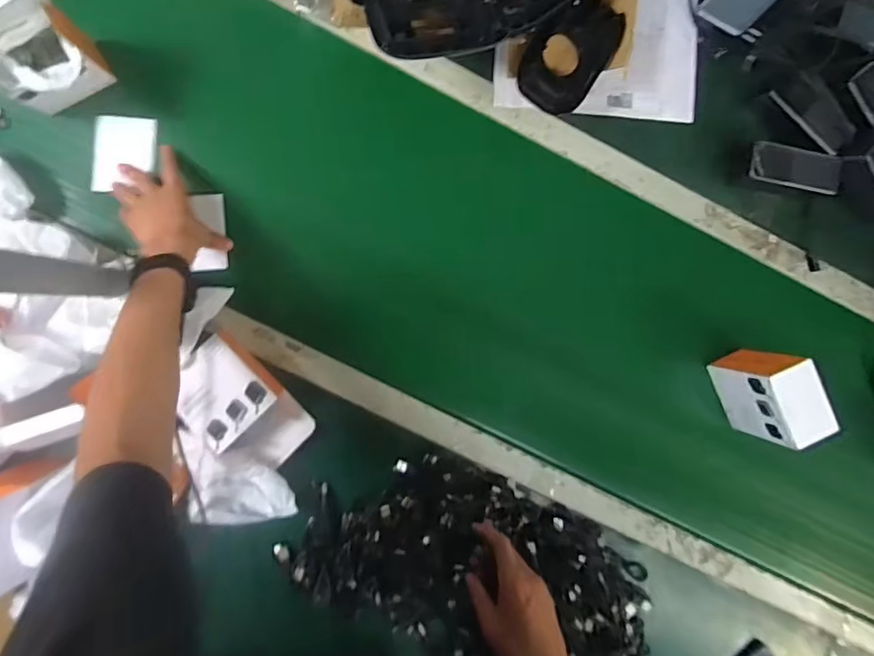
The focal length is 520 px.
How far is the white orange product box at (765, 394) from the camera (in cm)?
70.9
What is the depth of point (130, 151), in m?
0.683
